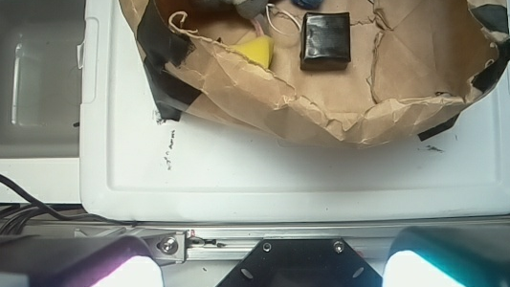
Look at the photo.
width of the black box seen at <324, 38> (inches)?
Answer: 1.6 in
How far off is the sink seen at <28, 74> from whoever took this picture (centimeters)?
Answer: 36.7 cm
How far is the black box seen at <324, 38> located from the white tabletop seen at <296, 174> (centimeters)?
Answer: 12.2 cm
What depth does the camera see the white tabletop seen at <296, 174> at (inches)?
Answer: 11.2 in
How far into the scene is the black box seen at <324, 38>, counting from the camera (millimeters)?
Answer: 271 mm
